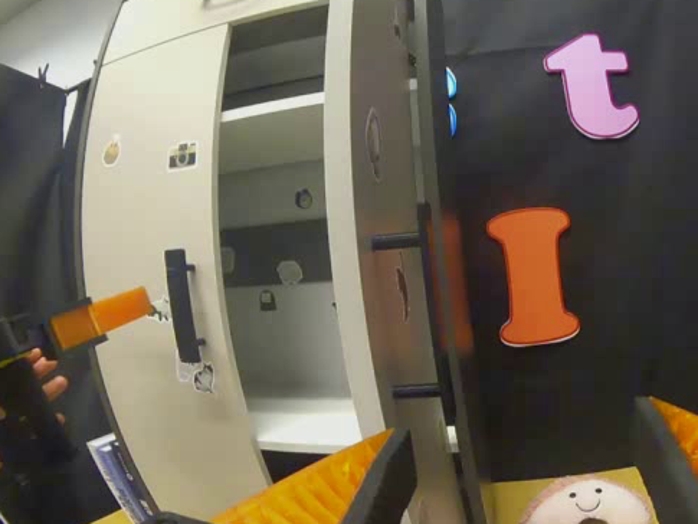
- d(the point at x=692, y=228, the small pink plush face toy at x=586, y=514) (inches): 15.9
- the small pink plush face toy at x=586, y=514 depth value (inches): 13.5
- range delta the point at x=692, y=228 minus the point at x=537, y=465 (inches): -4.1
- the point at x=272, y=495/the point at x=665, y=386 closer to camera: point at x=272, y=495
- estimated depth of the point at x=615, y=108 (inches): 18.9
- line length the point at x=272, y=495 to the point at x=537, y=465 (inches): 22.6
